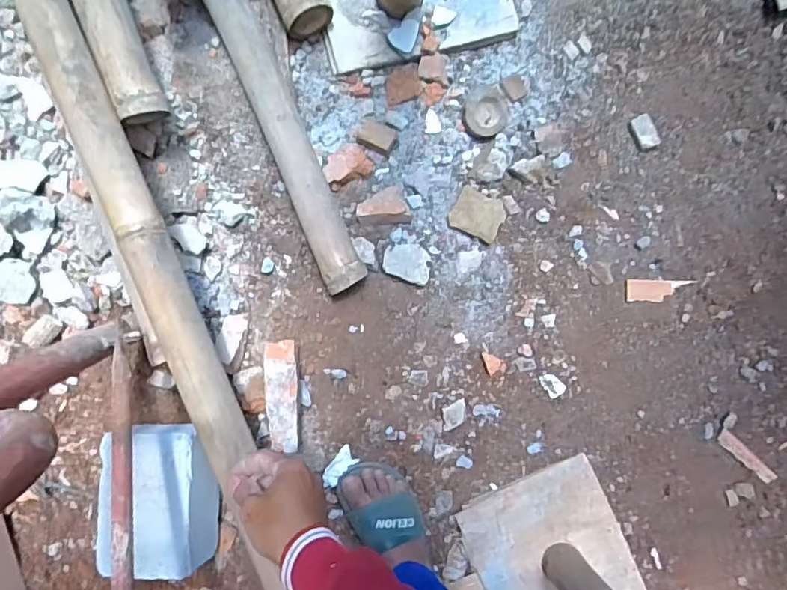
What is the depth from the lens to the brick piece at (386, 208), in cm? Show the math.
Opposite edges: (355, 212), (410, 212)
Physical size parallel to the image plane ≈ 8.7 cm
Size in pixels = 410 - 355 = 55 px
Focal length ≈ 530 px
Distance = focal length · physical size / size in pixels = 530 · 8.7 / 55 = 83.8 cm
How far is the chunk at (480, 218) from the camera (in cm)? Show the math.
Opposite edges: (453, 203), (501, 225)
Physical size parallel to the image plane ≈ 8.5 cm
Size in pixels = √((501 - 453)² + (225 - 203)²) = 53 px
Distance = focal length · physical size / size in pixels = 530 · 8.5 / 53 = 85.0 cm
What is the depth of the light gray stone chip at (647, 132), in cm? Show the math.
Opposite edges: (637, 116), (653, 149)
Physical size parallel to the image plane ≈ 6.3 cm
Size in pixels = √((653 - 637)² + (149 - 116)²) = 37 px
Distance = focal length · physical size / size in pixels = 530 · 6.3 / 37 = 90.2 cm
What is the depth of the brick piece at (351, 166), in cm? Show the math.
Opposite edges: (326, 180), (371, 160)
Physical size parallel to the image plane ≈ 7.8 cm
Size in pixels = √((371 - 326)² + (180 - 160)²) = 49 px
Distance = focal length · physical size / size in pixels = 530 · 7.8 / 49 = 84.4 cm
